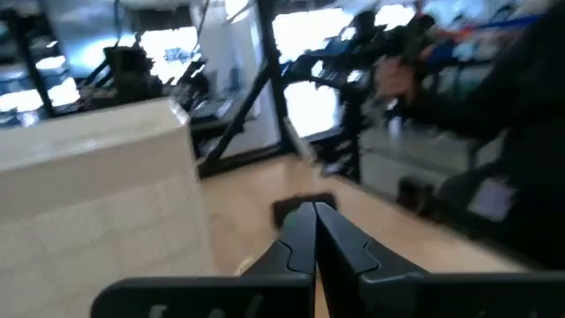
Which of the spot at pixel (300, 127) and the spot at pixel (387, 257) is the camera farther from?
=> spot at pixel (300, 127)
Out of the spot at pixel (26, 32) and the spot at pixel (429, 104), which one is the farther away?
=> spot at pixel (26, 32)
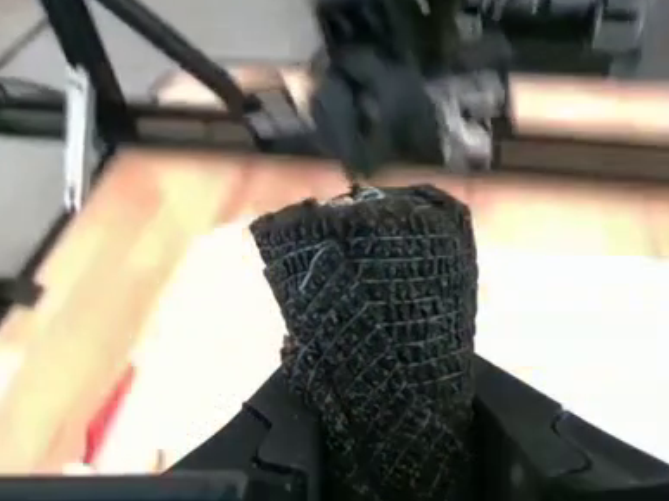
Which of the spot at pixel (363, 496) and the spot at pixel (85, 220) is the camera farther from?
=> spot at pixel (85, 220)
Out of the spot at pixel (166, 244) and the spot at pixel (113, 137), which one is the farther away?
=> spot at pixel (113, 137)
